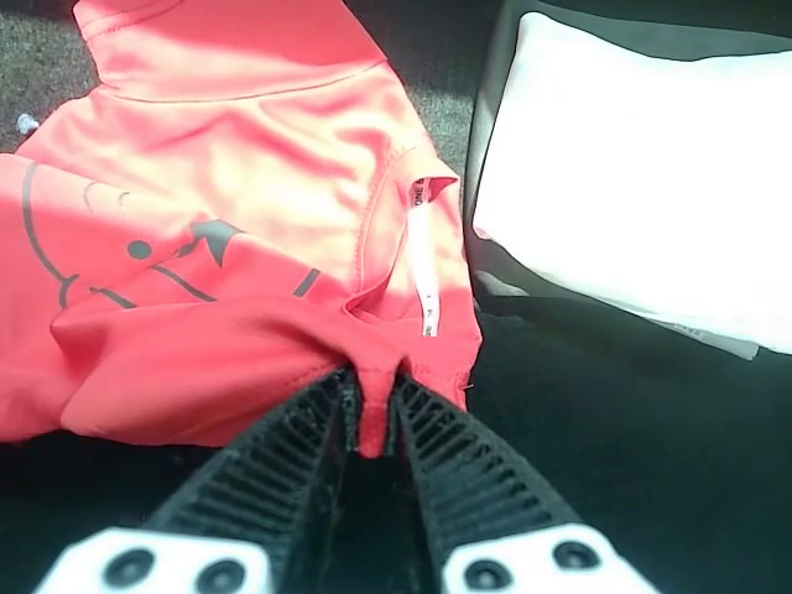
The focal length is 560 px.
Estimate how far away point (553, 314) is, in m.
0.298
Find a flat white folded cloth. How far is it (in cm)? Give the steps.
Position in the image: (644, 186)
Edges: (628, 310), (667, 60)
Apparent size = √((667 - 628)² + (310 - 60)²) = 253 px
Real size ≈ 13.0 cm
Distance from the camera = focal length · real size / apparent size = 560 · 13.0 / 253 = 28.8 cm
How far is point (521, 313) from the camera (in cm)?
29.6
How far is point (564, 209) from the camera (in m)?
0.272
